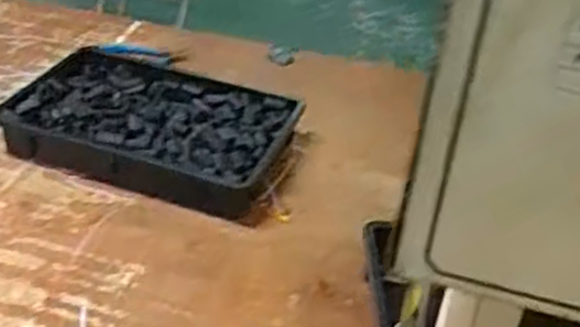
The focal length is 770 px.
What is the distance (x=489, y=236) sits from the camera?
0.802 feet

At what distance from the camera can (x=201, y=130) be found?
100.7 centimetres

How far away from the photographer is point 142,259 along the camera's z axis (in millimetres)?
886

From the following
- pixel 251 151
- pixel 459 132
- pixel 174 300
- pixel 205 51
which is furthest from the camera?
pixel 205 51

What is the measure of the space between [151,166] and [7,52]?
0.445 meters

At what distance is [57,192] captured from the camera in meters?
0.961

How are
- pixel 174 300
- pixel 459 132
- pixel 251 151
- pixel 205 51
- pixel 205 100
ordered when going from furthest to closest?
pixel 205 51
pixel 205 100
pixel 251 151
pixel 174 300
pixel 459 132

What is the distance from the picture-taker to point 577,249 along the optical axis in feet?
0.774

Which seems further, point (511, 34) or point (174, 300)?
point (174, 300)

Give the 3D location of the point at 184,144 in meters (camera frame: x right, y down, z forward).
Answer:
(-0.135, -0.024, 0.975)

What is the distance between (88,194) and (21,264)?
14.1cm

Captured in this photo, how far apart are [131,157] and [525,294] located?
0.762 metres

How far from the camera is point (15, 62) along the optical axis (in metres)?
1.211

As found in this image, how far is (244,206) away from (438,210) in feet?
2.451

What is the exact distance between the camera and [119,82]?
112.2 cm

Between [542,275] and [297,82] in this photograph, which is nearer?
[542,275]

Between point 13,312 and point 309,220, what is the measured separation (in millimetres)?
378

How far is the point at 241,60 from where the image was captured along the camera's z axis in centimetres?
132.6

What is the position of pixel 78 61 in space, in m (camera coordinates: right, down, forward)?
(-0.321, -0.155, 1.148)

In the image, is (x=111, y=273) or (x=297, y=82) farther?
(x=297, y=82)

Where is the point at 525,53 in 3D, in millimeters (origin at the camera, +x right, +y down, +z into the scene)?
(63, -30, 207)

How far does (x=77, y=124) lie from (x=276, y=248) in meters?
0.301

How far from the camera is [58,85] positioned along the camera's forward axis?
1064 millimetres
